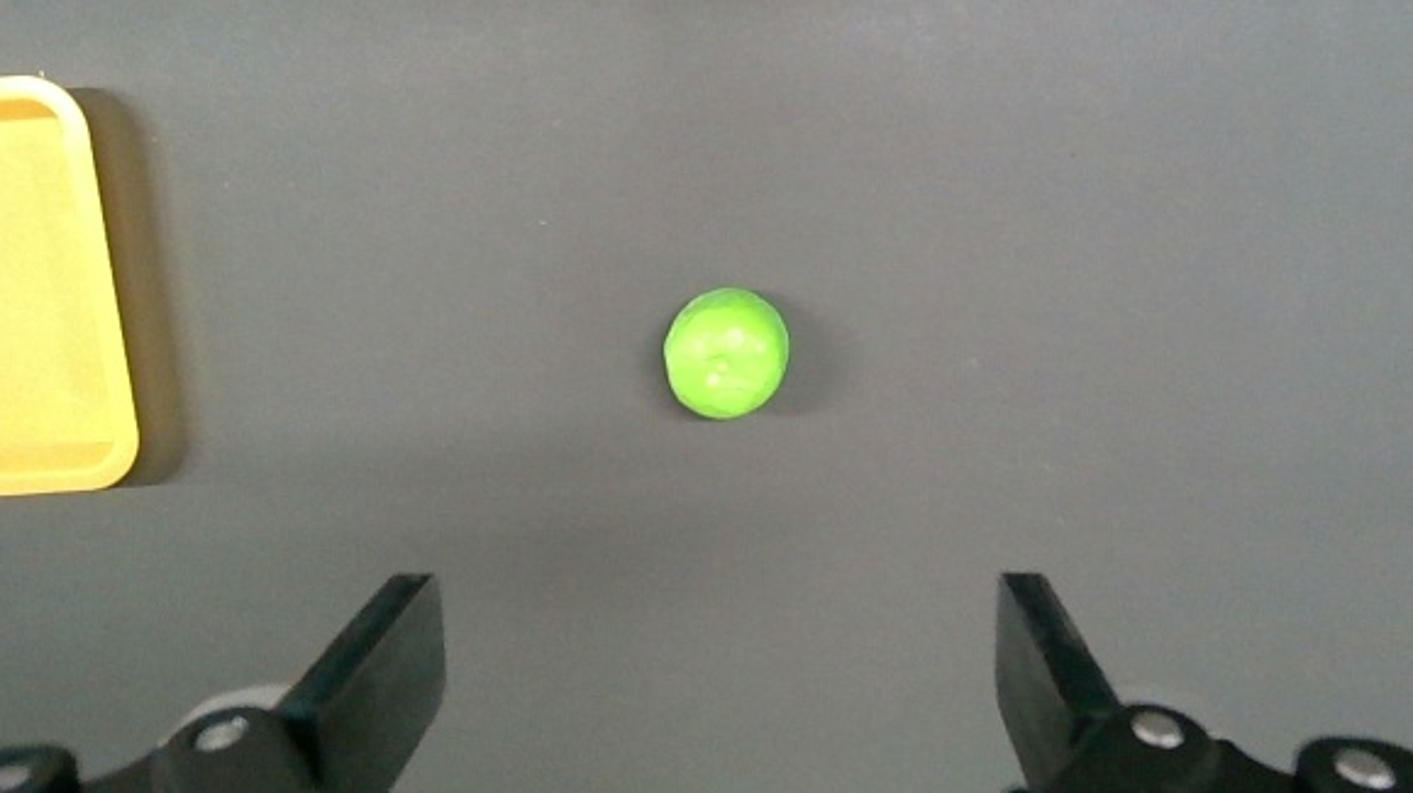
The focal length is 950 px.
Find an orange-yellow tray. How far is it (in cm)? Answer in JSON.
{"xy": [54, 394], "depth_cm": 63.1}
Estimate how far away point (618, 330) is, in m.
0.62
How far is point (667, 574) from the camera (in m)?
0.64
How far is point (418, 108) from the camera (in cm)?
60.3
